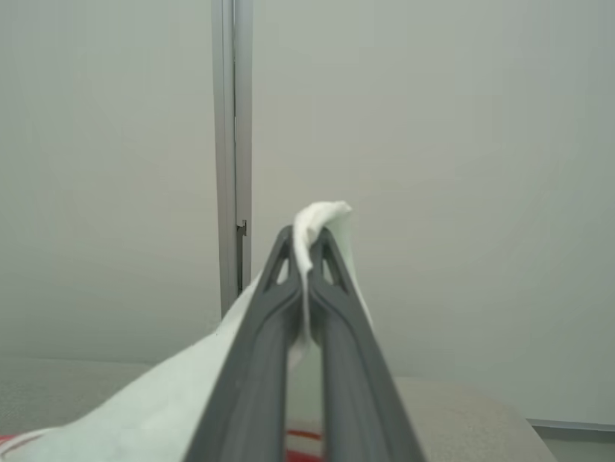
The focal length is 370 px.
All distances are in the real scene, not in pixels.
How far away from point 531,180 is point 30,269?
1036 mm

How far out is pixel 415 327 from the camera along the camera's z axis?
79.2cm

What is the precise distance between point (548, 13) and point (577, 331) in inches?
24.95

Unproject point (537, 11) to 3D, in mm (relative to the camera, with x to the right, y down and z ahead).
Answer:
(378, -360, 571)

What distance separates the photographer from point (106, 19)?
1.993 ft

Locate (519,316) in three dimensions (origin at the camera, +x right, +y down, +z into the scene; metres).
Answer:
(0.446, 0.179, 0.768)

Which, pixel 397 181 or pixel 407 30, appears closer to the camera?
pixel 407 30

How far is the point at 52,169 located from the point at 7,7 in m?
0.290

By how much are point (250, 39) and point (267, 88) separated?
8.3 centimetres

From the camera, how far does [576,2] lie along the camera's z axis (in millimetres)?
563

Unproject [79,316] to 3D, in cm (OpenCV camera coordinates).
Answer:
(-51.1, 19.0, 82.0)

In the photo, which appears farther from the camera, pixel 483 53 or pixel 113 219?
pixel 113 219

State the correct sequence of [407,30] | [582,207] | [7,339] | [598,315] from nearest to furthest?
[407,30], [582,207], [598,315], [7,339]

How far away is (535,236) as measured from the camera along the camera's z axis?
2.315 ft

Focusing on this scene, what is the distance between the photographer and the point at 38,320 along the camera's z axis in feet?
2.722

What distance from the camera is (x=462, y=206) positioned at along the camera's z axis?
69.3 centimetres

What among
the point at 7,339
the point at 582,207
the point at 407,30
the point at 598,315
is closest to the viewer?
the point at 407,30

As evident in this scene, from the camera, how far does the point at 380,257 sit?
739mm

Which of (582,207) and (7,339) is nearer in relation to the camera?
(582,207)

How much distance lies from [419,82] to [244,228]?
16.68 inches

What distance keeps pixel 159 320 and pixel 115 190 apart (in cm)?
29.9

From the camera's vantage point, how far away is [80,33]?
2.022 feet

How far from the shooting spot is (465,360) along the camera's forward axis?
0.814 m
